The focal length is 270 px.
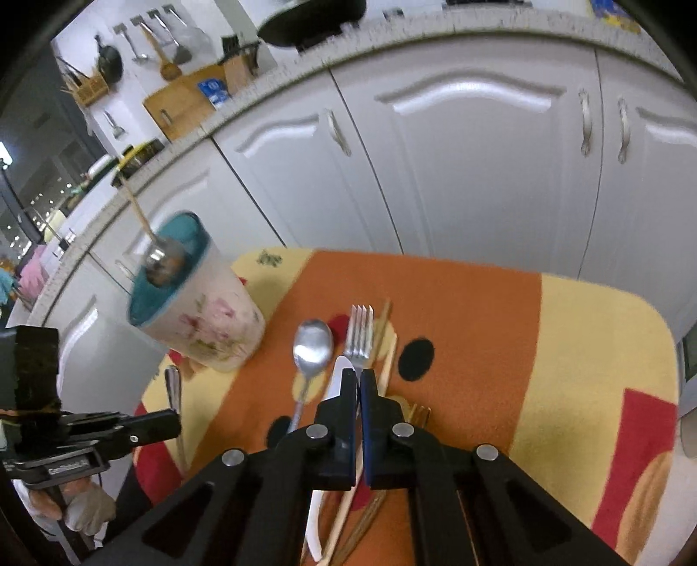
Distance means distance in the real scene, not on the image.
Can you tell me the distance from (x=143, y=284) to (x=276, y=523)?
294 millimetres

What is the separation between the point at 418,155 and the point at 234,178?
0.566m

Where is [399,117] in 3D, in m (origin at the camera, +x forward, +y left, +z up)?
(0.374, -0.083, 0.332)

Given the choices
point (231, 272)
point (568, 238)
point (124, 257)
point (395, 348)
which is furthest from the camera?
point (124, 257)

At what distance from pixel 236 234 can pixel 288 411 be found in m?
0.702

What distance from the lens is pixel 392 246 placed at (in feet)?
2.234

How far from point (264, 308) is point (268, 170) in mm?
507

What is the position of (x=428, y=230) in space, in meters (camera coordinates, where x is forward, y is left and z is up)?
(0.574, -0.174, 0.178)

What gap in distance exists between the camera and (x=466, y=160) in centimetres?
38.5

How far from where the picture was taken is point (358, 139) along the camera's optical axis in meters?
0.448

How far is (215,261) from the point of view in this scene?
0.217 meters

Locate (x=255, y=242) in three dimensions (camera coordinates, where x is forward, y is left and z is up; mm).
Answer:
(825, 314, 219)

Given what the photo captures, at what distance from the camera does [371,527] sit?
134 millimetres

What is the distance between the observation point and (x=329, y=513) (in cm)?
14.8

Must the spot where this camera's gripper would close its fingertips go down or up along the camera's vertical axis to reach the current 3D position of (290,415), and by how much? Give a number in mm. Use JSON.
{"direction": "down", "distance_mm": 53}

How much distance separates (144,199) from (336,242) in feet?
1.855

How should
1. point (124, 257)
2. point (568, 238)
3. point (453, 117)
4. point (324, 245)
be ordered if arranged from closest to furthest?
point (453, 117), point (568, 238), point (124, 257), point (324, 245)

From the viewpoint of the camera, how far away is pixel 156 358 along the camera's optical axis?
1.967 feet

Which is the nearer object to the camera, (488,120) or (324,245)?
(488,120)

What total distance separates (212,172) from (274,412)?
720mm

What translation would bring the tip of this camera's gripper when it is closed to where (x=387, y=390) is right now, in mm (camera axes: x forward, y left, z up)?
(65, -26, -24)

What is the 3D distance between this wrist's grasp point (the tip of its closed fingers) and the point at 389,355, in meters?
0.087

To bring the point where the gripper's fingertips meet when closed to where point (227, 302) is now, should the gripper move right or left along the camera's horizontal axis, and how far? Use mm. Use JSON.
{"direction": "left", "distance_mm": 115}

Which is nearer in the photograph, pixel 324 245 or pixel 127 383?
pixel 127 383

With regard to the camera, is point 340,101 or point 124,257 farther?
point 124,257

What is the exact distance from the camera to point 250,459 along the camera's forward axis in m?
0.070

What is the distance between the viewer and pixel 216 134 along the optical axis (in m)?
0.568
